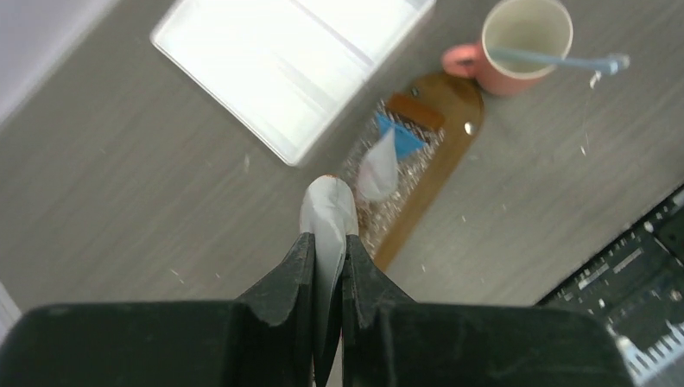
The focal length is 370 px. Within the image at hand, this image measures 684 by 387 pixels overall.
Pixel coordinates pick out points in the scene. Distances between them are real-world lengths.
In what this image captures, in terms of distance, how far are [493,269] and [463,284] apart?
4.0 centimetres

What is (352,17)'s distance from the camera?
49.0cm

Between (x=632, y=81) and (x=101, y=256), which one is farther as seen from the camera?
(x=101, y=256)

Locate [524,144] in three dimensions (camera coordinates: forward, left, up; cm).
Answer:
(45.7, -22.1, 5.9)

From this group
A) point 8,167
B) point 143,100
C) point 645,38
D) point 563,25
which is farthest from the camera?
point 8,167

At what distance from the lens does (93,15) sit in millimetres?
559

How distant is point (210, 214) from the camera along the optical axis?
517 millimetres

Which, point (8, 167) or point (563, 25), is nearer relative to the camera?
point (563, 25)

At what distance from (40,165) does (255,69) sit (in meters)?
0.378

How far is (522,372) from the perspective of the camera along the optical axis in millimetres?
31

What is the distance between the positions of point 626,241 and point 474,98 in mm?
242

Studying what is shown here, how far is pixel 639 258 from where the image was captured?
1.424ft

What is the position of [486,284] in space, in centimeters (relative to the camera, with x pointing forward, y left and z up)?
(46.0, -17.7, -11.2)

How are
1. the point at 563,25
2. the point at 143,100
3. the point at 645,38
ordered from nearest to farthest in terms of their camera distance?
the point at 563,25 → the point at 645,38 → the point at 143,100

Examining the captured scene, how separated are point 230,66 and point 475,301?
448 millimetres

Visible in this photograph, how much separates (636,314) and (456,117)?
30.4 centimetres

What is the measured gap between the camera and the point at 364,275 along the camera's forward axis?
9.5 cm

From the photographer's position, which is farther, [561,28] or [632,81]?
[632,81]

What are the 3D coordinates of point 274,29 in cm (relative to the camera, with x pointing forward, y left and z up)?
(50.6, 9.3, 22.3)

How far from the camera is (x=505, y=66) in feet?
1.512

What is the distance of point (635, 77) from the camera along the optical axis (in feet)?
1.444

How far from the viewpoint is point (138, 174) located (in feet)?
1.759

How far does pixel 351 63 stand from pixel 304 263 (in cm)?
42.9
